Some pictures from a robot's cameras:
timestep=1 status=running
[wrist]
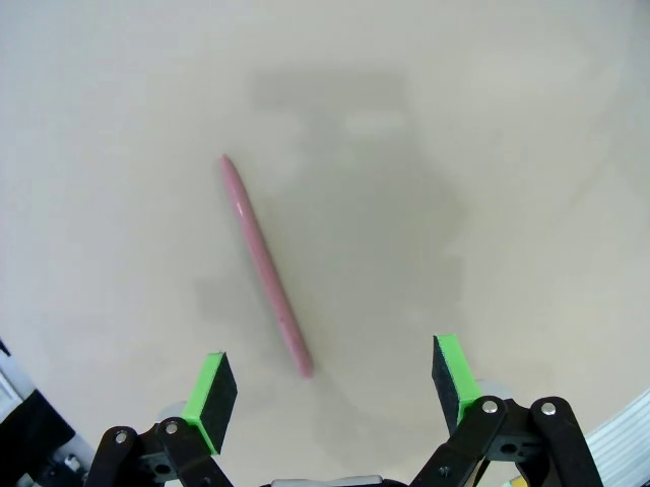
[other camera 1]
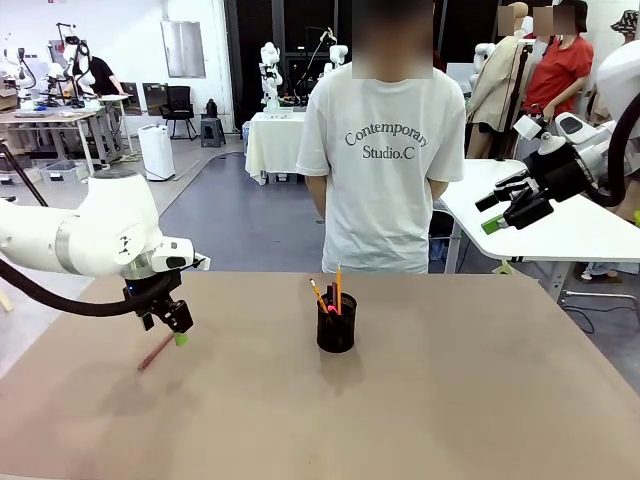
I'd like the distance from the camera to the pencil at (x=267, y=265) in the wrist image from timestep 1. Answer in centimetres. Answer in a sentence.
The pencil at (x=267, y=265) in the wrist image from timestep 1 has a depth from the camera of 20.9cm.
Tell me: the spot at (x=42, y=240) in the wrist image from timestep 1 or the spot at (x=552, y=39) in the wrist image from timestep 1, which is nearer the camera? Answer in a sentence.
Depth-wise, of the spot at (x=42, y=240) in the wrist image from timestep 1 and the spot at (x=552, y=39) in the wrist image from timestep 1, the nearer is the spot at (x=552, y=39) in the wrist image from timestep 1.
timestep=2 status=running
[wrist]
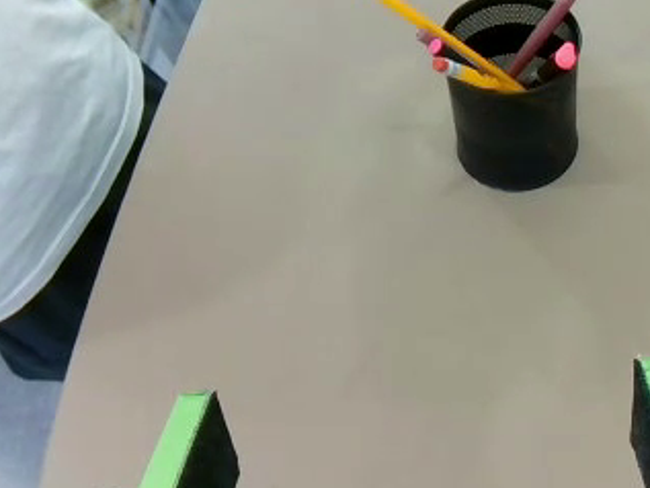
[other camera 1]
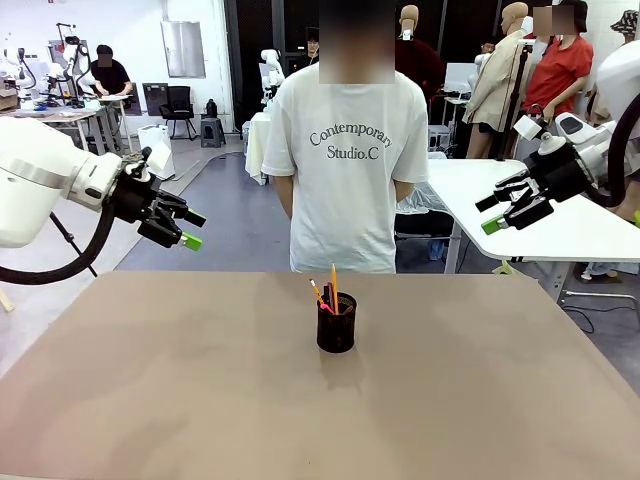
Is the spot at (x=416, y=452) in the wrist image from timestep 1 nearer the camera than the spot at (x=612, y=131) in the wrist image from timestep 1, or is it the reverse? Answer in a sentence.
For the spot at (x=416, y=452) in the wrist image from timestep 1 versus the spot at (x=612, y=131) in the wrist image from timestep 1, closer to the camera is the spot at (x=612, y=131) in the wrist image from timestep 1.
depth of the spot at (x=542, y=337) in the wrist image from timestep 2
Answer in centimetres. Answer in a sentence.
The spot at (x=542, y=337) in the wrist image from timestep 2 appears at a camera distance of 42.0cm.
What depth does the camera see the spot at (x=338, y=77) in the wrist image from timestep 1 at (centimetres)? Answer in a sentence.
The spot at (x=338, y=77) in the wrist image from timestep 1 sits 17.9cm from the camera.
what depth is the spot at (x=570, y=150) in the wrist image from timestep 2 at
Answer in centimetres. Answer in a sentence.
The spot at (x=570, y=150) in the wrist image from timestep 2 appears at a camera distance of 45.4cm.
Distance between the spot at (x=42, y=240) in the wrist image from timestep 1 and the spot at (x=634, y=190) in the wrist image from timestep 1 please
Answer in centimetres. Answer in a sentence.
A straight line from the spot at (x=42, y=240) in the wrist image from timestep 1 to the spot at (x=634, y=190) in the wrist image from timestep 1 would be 42.1cm long.
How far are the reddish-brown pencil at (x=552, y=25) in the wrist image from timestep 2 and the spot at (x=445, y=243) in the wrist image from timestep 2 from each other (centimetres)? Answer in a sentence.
The direct distance between the reddish-brown pencil at (x=552, y=25) in the wrist image from timestep 2 and the spot at (x=445, y=243) in the wrist image from timestep 2 works out to 15.2cm.
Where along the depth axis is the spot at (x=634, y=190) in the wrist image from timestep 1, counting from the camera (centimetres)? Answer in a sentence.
Looking through the camera, the spot at (x=634, y=190) in the wrist image from timestep 1 is about 18.3cm away.
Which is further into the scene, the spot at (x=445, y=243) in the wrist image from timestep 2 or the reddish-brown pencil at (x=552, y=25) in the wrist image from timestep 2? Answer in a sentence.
Depth comparison of the spot at (x=445, y=243) in the wrist image from timestep 2 and the reddish-brown pencil at (x=552, y=25) in the wrist image from timestep 2: the farther is the spot at (x=445, y=243) in the wrist image from timestep 2.
